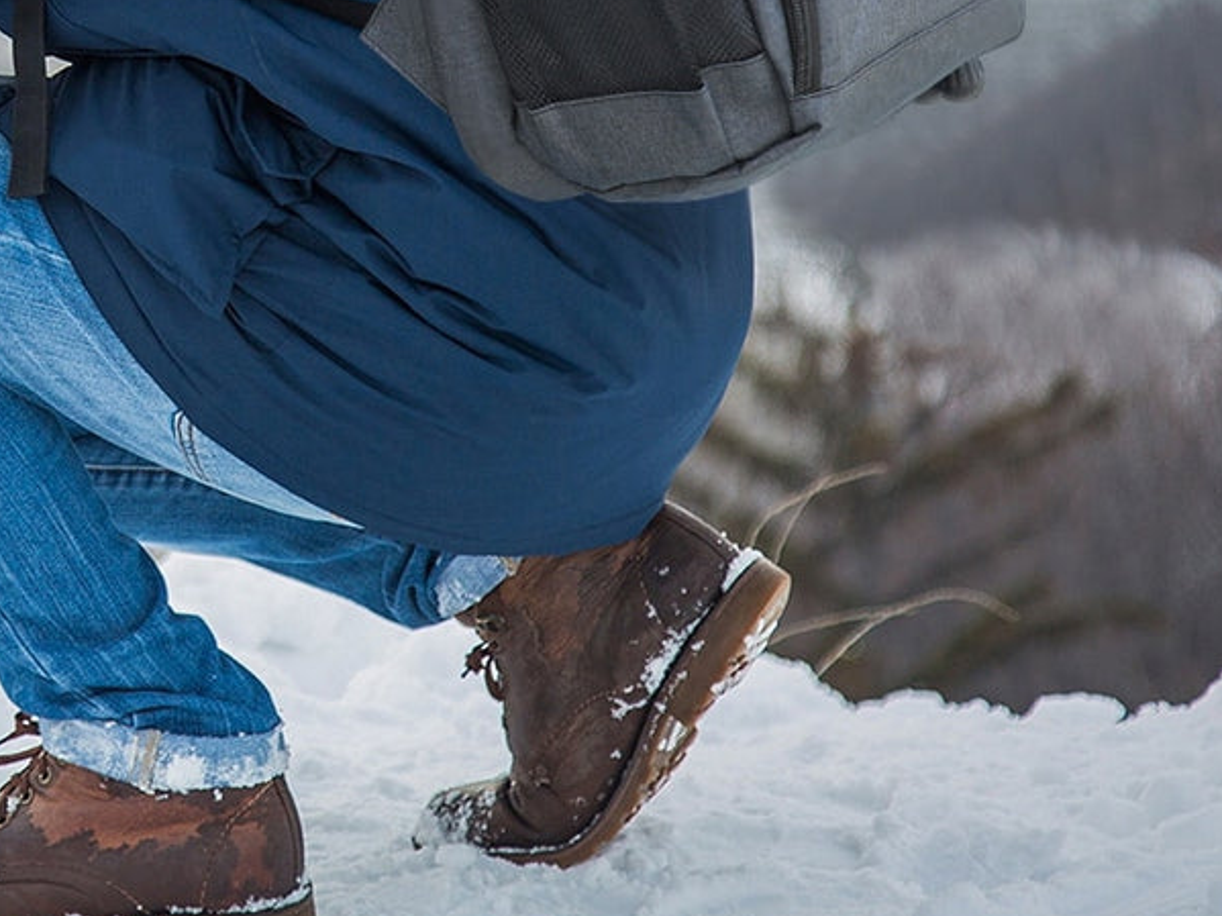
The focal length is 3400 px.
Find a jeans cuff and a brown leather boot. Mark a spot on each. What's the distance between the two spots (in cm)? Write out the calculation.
Jeans cuff: pixel (166, 755), depth ~ 195.4 cm
Brown leather boot: pixel (74, 857), depth ~ 195.2 cm
Difference in the image plane ~ 7.9 cm
Depth difference = 195.4 - 195.2 = 0.2 cm
Straight-line distance = sqrt(difference in the image plane**2 + depth difference**2) = sqrt(7.9**2 + 0.2**2) = 7.9 cm
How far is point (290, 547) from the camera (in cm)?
213.4
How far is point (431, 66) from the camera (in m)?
1.873
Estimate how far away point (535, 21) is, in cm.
184.5
